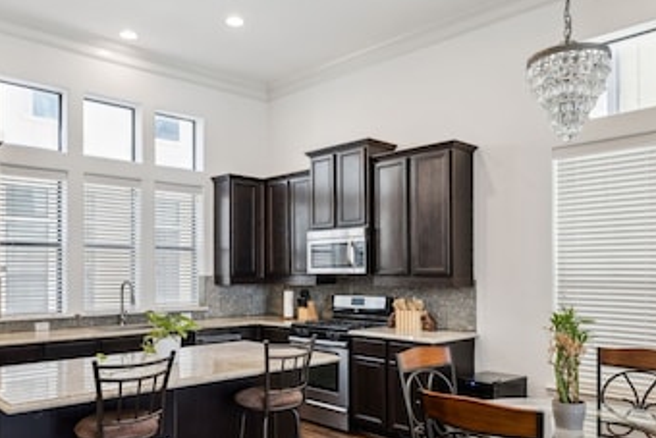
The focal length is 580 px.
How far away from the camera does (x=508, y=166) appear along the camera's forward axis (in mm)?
5095

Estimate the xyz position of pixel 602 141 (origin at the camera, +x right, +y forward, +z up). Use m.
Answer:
(2.07, 4.55, 0.56)

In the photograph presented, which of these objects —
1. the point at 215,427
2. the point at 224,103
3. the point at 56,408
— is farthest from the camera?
the point at 224,103

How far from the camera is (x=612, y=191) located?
14.7ft

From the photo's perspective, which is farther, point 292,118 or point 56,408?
point 292,118

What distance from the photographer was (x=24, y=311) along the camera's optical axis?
206 inches

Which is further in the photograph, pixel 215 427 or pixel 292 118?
pixel 292 118

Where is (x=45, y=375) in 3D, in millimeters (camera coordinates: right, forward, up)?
(-1555, 3058, -861)

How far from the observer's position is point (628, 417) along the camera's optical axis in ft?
9.10

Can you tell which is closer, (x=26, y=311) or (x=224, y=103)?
(x=26, y=311)

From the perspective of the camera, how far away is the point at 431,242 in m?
5.22

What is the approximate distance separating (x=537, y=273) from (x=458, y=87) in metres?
1.86

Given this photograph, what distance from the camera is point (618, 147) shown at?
14.7 ft

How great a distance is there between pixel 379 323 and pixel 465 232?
4.30ft

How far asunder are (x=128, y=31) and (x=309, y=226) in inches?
104

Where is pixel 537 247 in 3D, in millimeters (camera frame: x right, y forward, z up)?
(1720, 4867, -256)

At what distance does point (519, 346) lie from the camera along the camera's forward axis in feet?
16.1

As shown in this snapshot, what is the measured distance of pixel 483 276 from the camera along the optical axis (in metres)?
5.20

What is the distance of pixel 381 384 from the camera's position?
5.08 m

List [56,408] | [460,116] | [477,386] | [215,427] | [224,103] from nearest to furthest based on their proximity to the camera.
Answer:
1. [56,408]
2. [215,427]
3. [477,386]
4. [460,116]
5. [224,103]

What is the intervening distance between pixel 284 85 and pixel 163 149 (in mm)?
1736

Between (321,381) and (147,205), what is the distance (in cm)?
264

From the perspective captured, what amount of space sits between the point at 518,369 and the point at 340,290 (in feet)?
7.21
